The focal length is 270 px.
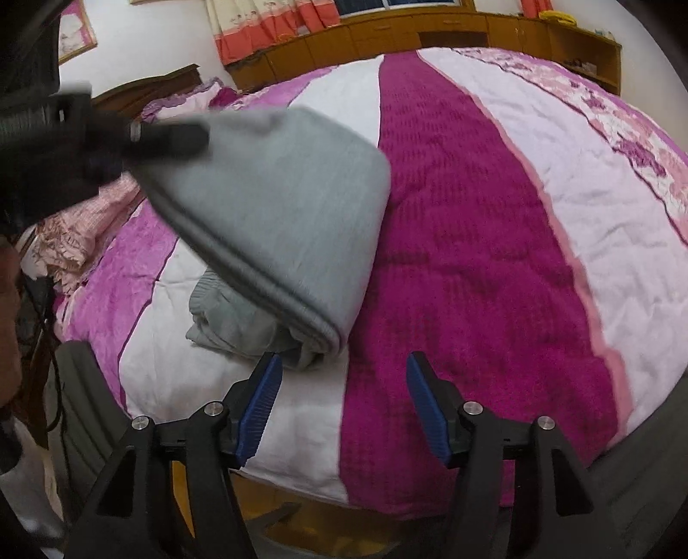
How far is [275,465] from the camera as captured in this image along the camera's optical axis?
0.479ft

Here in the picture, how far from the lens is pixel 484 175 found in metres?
0.224

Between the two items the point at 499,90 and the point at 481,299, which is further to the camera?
the point at 499,90

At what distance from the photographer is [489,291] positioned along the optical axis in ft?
0.521

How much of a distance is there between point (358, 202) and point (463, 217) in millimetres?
98

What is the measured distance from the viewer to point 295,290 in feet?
0.397

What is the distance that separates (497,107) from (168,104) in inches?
67.66

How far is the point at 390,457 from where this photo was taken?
0.418 ft

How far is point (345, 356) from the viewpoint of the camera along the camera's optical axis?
0.551 feet

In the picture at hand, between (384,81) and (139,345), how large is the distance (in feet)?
2.578

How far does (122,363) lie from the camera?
227 mm

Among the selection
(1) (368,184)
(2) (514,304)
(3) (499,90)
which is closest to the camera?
(2) (514,304)

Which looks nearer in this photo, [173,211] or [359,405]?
[173,211]

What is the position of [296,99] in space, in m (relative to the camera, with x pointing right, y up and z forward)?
(-0.149, 0.600, 0.678)

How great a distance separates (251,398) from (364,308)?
11.4 cm

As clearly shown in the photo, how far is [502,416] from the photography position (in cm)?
11.4

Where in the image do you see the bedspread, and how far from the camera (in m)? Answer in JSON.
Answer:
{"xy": [473, 257], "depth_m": 0.177}

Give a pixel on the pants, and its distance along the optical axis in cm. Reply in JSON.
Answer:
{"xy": [280, 214], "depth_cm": 12.8}

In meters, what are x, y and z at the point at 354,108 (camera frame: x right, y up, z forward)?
(0.023, 0.374, 0.456)
